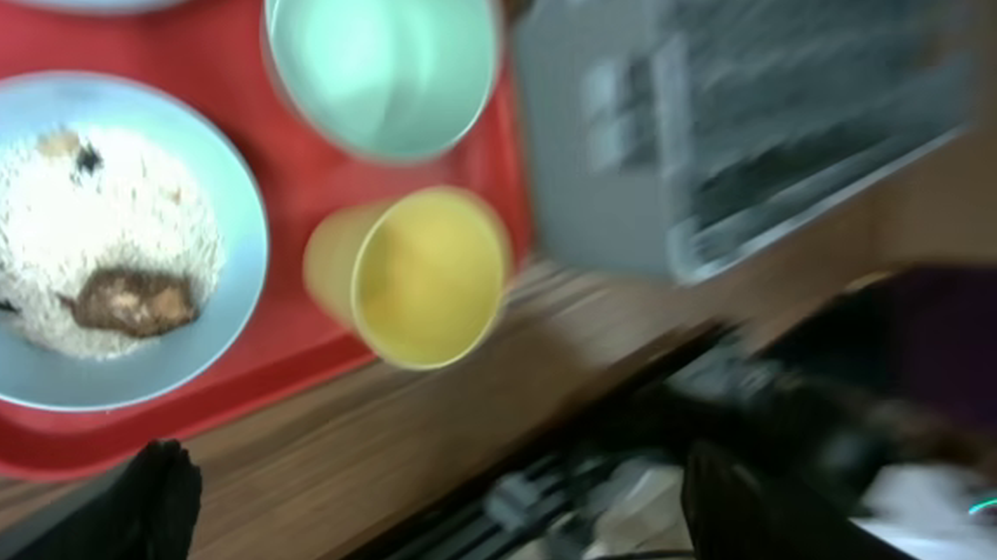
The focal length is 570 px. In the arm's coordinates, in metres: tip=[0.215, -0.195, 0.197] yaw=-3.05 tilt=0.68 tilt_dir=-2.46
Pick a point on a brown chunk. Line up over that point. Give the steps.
Brown chunk: pixel (136, 303)
Where the gripper would land: (209, 312)
Offset right in the image ~ -0.028 m
Offset up in the image ~ 0.005 m
Image right, in the arm's axes = (cos(yaw), sin(yaw)) = (cos(-3.05), sin(-3.05)) = (-0.996, -0.091)
Image up, in the arm's axes = (-sin(yaw), cos(yaw)) = (0.091, -0.996)
Move = offset right * image right + offset up * image up = -0.028 * (-0.996, -0.091) + 0.005 * (0.091, -0.996) = (0.028, -0.002) m
Target = tip + move = (0.215, -0.195) + (0.028, -0.002) = (0.243, -0.197) m
Length of the move = sqrt(0.028**2 + (-0.002)**2) = 0.028 m
Already lined up (within 0.02 m)? 0.028 >= 0.02, so no
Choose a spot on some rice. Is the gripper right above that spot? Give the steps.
Rice: pixel (54, 221)
Where the gripper would land: (209, 312)
Offset right in the image ~ -0.055 m
Offset up in the image ~ 0.038 m
Image right, in the arm's axes = (cos(yaw), sin(yaw)) = (cos(-3.05), sin(-3.05)) = (-0.996, -0.091)
Image up, in the arm's axes = (-sin(yaw), cos(yaw)) = (0.091, -0.996)
Move = offset right * image right + offset up * image up = -0.055 * (-0.996, -0.091) + 0.038 * (0.091, -0.996) = (0.058, -0.033) m
Target = tip + move = (0.215, -0.195) + (0.058, -0.033) = (0.273, -0.228) m
Length of the move = sqrt(0.058**2 + (-0.033)**2) = 0.067 m
Lined up (within 0.02 m)? 0.067 >= 0.02, so no
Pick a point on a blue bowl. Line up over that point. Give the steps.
Blue bowl: pixel (20, 105)
Where the gripper would land: (209, 312)
Offset right in the image ~ -0.063 m
Offset up in the image ~ 0.081 m
Image right, in the arm's axes = (cos(yaw), sin(yaw)) = (cos(-3.05), sin(-3.05)) = (-0.996, -0.091)
Image up, in the arm's axes = (-sin(yaw), cos(yaw)) = (0.091, -0.996)
Move = offset right * image right + offset up * image up = -0.063 * (-0.996, -0.091) + 0.081 * (0.091, -0.996) = (0.070, -0.075) m
Target = tip + move = (0.215, -0.195) + (0.070, -0.075) = (0.285, -0.270) m
Length of the move = sqrt(0.070**2 + (-0.075)**2) = 0.103 m
Already lined up (within 0.02 m)? 0.103 >= 0.02, so no
